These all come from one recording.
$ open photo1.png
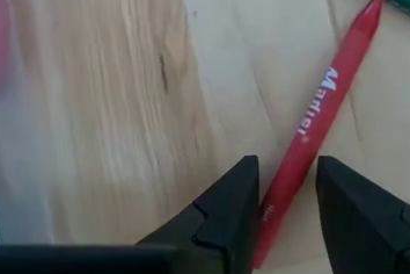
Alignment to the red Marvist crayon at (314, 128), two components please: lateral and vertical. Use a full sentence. Depth aside, aligning with the red Marvist crayon at (314, 128) needs a move of 0.005 m to the right and 0.018 m up.
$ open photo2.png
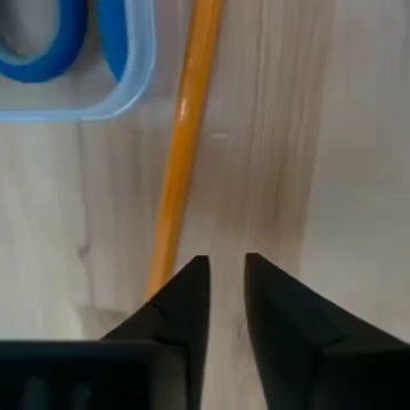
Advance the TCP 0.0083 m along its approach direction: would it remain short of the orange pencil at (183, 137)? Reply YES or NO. YES
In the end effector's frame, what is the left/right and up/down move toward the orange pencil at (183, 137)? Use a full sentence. The horizontal and vertical correction to target the orange pencil at (183, 137) is 0.014 m to the left and 0.037 m up.
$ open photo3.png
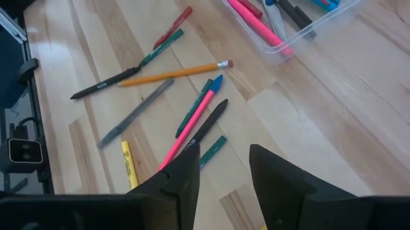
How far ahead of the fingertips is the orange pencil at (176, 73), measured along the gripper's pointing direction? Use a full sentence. For the fingertips to be even with the orange pencil at (176, 73), the arm must advance 0.204 m.
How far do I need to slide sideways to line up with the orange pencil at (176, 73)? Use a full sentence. The horizontal offset in the image from the tool tip to the orange pencil at (176, 73) is 0.053 m to the left.
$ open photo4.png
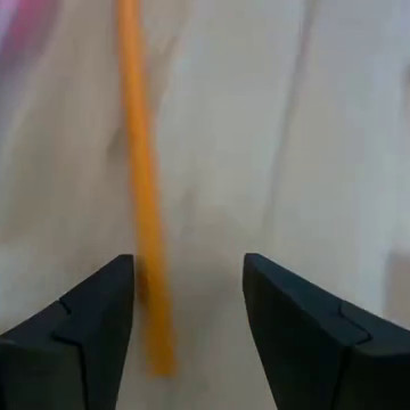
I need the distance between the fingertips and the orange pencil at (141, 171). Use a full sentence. The gap between the jaw tips and the orange pencil at (141, 171) is about 0.033 m.
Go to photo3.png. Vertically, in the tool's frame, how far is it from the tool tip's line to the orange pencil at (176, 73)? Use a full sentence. The gripper's vertical error to the orange pencil at (176, 73), expressed in its own frame, is 0.010 m up.
